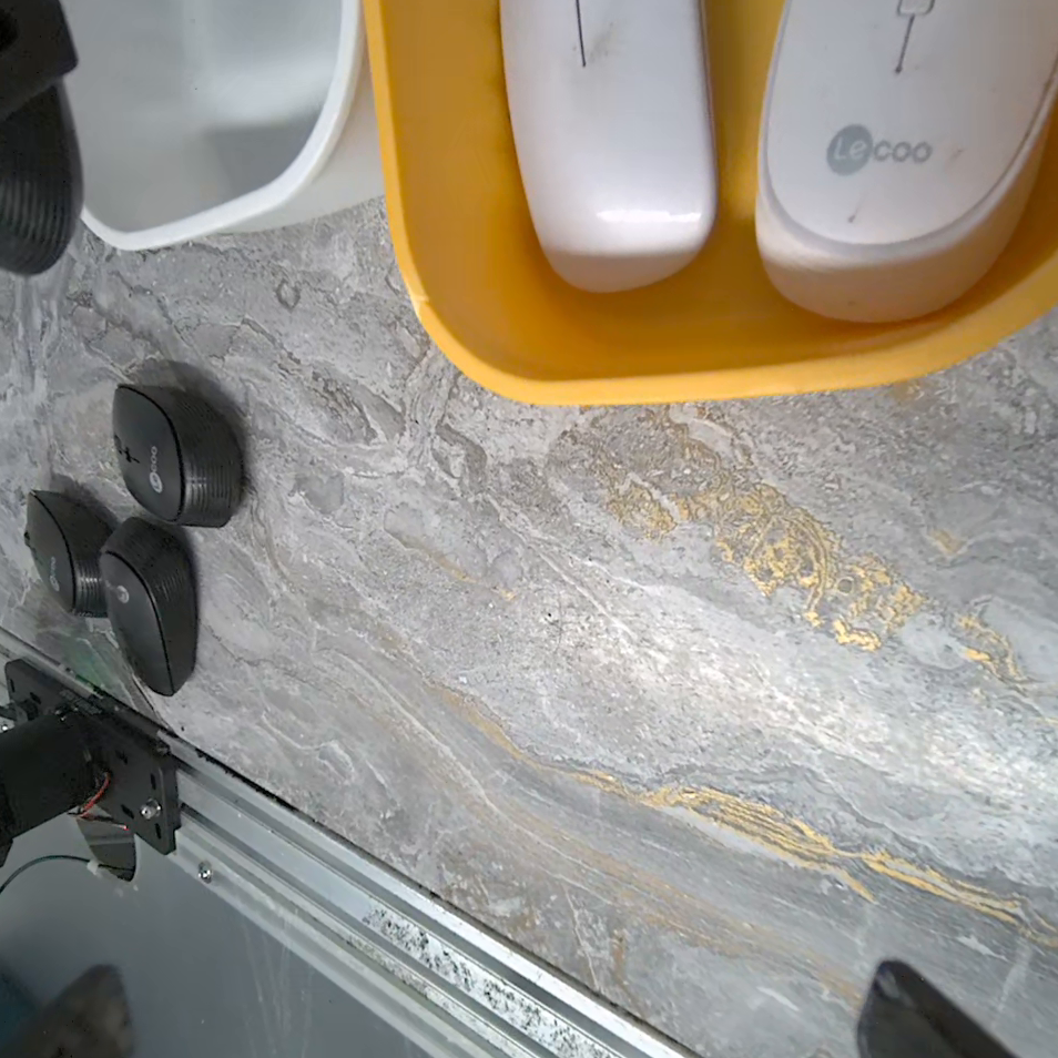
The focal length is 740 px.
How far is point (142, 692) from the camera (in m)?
0.46
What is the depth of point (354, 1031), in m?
0.42
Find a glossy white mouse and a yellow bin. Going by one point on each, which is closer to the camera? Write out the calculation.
Glossy white mouse: at (925, 24), depth ≈ 14.8 cm
Yellow bin: at (518, 334), depth ≈ 20.0 cm
Depths: 14.8 < 20.0
Closer: glossy white mouse
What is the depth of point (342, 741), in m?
0.36
